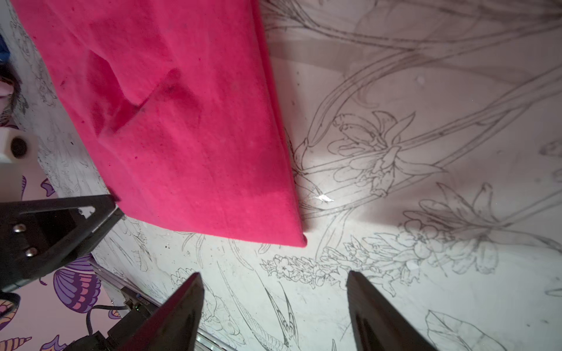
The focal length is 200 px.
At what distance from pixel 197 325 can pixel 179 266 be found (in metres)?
0.213

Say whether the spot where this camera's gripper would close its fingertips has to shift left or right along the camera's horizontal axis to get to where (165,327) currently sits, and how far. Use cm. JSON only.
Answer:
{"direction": "left", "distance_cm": 3.7}

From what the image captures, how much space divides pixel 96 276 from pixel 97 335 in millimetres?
335

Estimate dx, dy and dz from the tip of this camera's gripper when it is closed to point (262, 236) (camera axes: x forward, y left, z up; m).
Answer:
(0.047, 0.010, 0.007)

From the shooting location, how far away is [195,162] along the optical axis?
12.6 cm

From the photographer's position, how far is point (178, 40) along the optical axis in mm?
107

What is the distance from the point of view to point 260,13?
9.9 centimetres

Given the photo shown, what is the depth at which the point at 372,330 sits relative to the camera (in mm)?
75

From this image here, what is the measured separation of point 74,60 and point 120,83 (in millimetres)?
58

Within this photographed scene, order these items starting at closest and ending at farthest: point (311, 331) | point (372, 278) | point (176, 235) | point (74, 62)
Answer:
point (372, 278) < point (74, 62) < point (311, 331) < point (176, 235)

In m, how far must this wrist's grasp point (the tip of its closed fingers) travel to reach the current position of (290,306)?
0.107

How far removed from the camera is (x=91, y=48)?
12.5 centimetres

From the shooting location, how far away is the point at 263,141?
11.2 cm

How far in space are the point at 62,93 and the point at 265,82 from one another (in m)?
0.181

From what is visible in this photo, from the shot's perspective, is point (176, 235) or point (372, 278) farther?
point (176, 235)

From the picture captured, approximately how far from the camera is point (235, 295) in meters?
0.224

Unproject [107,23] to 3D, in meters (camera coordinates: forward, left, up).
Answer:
(0.117, 0.101, 0.083)

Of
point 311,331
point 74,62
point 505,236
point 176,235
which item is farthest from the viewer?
point 176,235

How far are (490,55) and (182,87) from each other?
13.8 cm

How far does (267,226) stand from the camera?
0.136 metres

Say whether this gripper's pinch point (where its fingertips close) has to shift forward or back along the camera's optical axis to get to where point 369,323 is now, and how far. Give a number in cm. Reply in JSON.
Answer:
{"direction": "back", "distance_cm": 2.0}

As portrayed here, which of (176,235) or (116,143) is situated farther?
(176,235)

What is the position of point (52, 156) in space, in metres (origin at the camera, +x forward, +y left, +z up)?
(0.379, 0.431, 0.028)

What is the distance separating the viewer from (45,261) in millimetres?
170

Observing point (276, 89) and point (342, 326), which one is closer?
point (276, 89)

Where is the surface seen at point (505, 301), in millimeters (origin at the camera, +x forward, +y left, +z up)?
(95, -111, -58)

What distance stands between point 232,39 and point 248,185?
0.244ft
